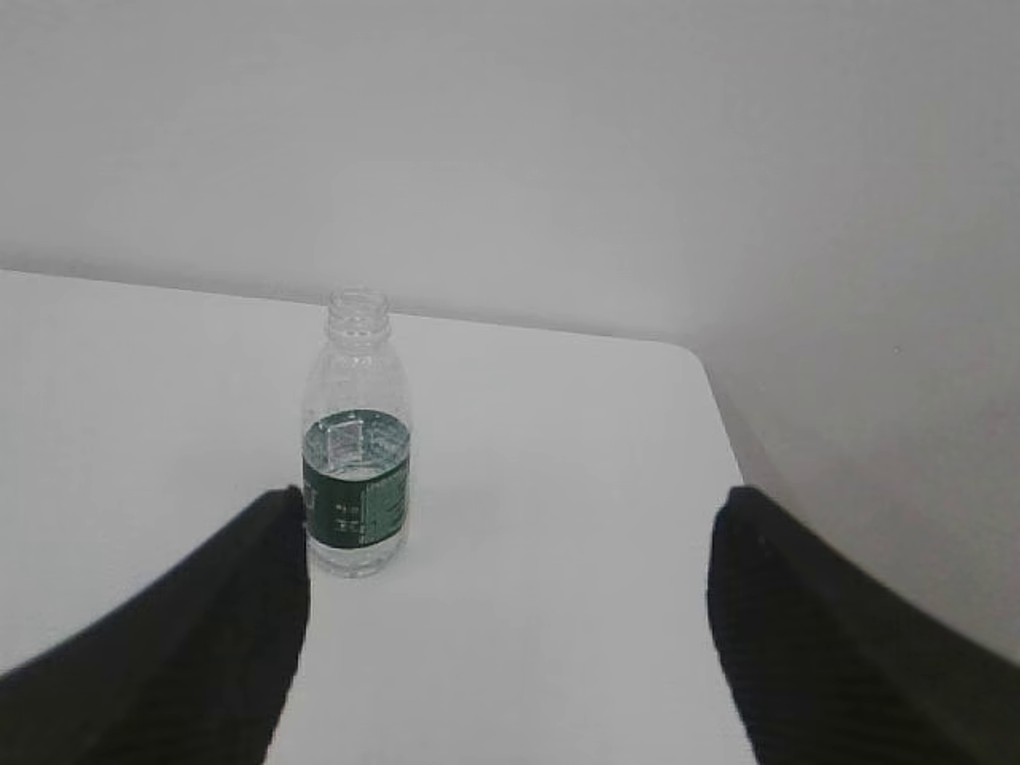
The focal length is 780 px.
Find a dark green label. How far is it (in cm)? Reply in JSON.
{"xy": [353, 510], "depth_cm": 43.2}
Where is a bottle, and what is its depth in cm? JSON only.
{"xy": [356, 413], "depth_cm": 41.8}
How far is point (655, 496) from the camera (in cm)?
55.2
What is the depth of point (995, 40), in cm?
54.7
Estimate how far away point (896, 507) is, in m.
0.811
